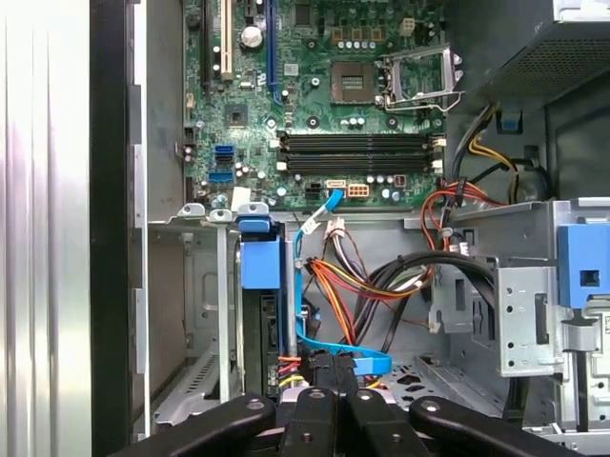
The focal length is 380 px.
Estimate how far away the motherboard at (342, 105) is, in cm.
35.0
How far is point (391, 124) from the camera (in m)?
0.354
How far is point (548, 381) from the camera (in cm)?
21.7
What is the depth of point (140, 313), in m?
0.195
